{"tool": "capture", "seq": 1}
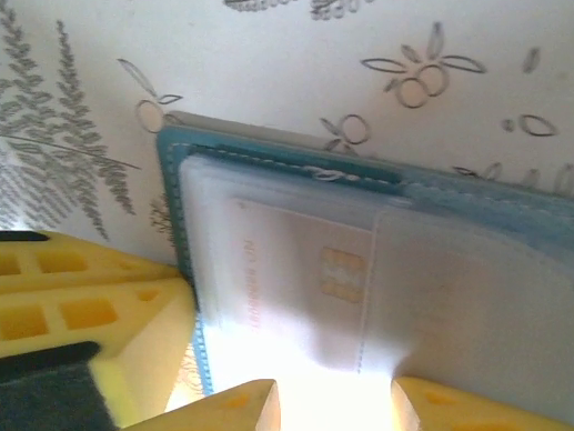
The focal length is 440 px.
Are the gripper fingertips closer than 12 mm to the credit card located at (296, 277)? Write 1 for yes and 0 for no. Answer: 0
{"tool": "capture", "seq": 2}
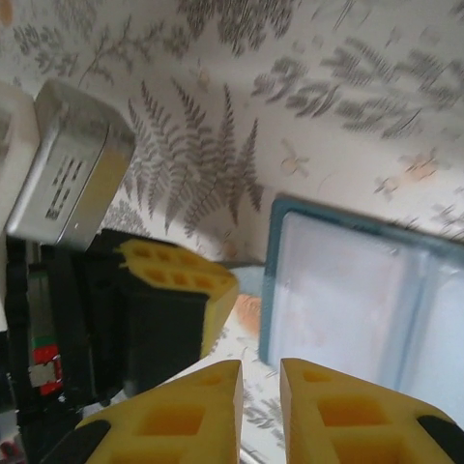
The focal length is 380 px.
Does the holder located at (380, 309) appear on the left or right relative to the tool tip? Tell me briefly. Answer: Right, judging by the image.
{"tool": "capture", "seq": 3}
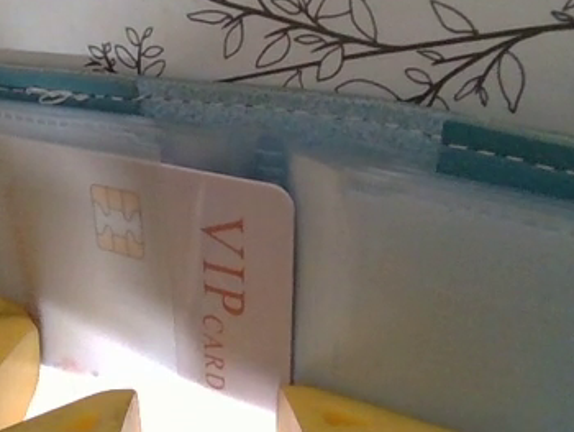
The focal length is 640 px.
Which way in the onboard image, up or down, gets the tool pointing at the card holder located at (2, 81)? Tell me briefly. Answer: Should be up.
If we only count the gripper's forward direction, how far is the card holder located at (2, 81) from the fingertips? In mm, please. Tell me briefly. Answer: Roughly 30 mm ahead of the tips.
